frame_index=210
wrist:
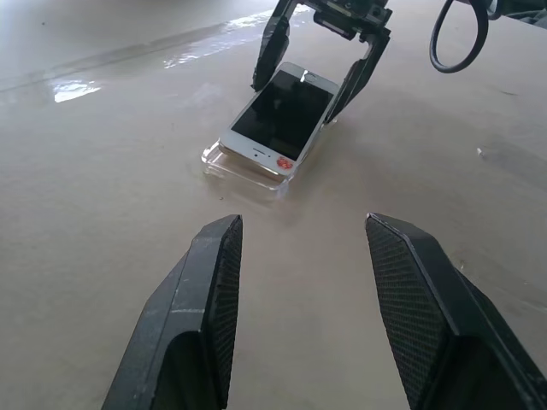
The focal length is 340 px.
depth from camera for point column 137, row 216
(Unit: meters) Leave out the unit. 0.181
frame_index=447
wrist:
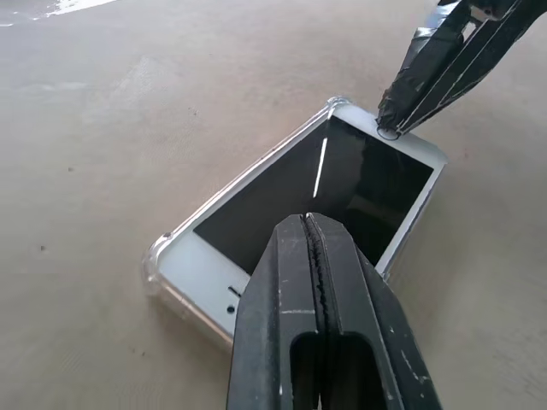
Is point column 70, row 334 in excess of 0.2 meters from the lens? no
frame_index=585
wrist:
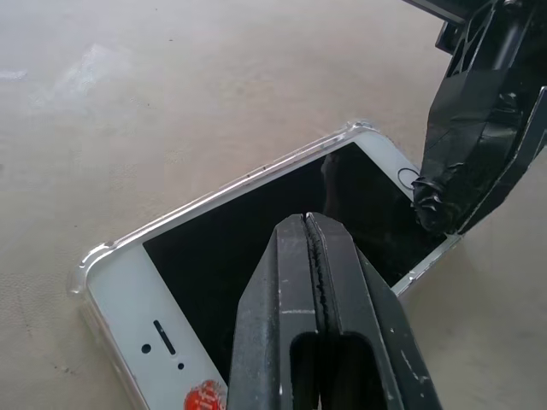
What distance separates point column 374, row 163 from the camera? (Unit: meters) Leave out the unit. 0.138
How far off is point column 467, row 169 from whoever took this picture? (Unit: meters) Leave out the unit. 0.099
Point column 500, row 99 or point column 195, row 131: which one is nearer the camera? point column 500, row 99
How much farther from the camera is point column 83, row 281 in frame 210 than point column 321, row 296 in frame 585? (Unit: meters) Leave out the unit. 0.086
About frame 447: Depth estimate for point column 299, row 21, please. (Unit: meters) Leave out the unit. 0.205
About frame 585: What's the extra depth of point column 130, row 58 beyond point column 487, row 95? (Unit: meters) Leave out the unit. 0.064
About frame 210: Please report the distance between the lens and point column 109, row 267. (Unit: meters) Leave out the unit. 0.156
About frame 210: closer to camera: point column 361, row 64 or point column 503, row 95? point column 361, row 64
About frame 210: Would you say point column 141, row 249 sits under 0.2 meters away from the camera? yes
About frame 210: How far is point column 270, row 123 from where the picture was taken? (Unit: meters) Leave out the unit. 0.235
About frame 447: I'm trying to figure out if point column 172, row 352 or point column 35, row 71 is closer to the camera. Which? point column 172, row 352
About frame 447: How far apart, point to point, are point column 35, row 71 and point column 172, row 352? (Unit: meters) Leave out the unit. 0.122
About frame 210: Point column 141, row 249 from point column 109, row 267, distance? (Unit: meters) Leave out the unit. 0.017
